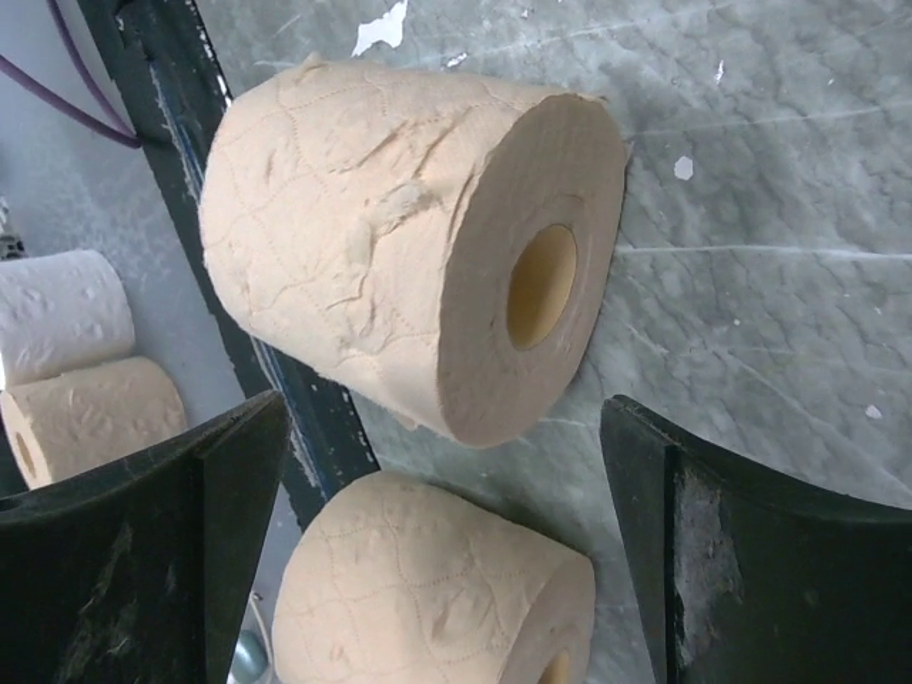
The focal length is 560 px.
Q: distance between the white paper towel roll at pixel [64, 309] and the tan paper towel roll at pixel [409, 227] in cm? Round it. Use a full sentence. The estimated distance from the tan paper towel roll at pixel [409, 227] to the white paper towel roll at pixel [64, 309] is 47 cm.
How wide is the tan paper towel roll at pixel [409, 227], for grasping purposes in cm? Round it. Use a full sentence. The span of the tan paper towel roll at pixel [409, 227] from edge to edge is 10 cm.
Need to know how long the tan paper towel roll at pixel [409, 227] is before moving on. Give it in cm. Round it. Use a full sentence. The true length of the tan paper towel roll at pixel [409, 227], not its pixel size, is 14 cm.
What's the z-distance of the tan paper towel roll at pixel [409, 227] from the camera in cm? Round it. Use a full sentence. Relative to the camera, the tan paper towel roll at pixel [409, 227] sits at a depth of 14 cm.
